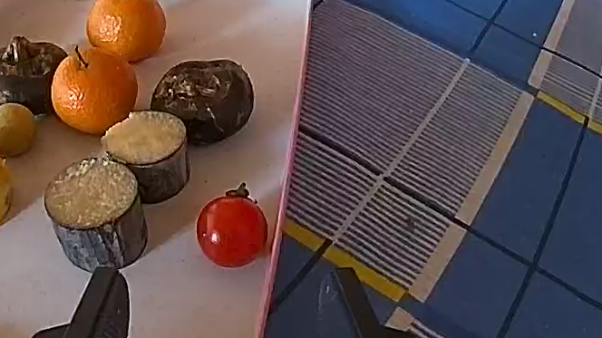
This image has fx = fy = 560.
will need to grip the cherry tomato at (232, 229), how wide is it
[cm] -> 2.6
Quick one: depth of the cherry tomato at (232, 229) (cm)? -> 19.5
